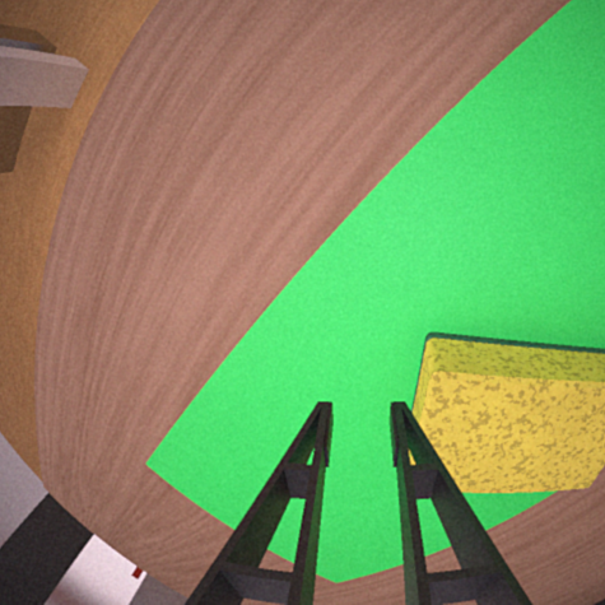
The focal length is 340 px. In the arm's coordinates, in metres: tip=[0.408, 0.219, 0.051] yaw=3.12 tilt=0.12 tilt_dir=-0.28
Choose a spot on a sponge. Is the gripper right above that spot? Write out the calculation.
Sponge: pixel (522, 410)
Going straight down, the gripper lands at: (376, 329)
Offset right in the image: about 0.065 m
Offset up in the image: about -0.018 m
Image right, in the arm's axes = (cos(yaw), sin(yaw)) = (cos(3.12), sin(3.12)) = (-1.000, 0.022)
Image up, in the arm's axes = (-sin(yaw), cos(yaw)) = (-0.022, -1.000)
Move = offset right * image right + offset up * image up = 0.065 * (-1.000, 0.022) + (-0.018) * (-0.022, -1.000) = (-0.065, 0.019) m
New position = tip + move = (0.408, 0.219) + (-0.065, 0.019) = (0.343, 0.238) m
Distance to move = sqrt((-0.065)^2 + 0.019^2) = 0.068 m
Lined up (within 0.02 m)? 0.068 >= 0.02, so no
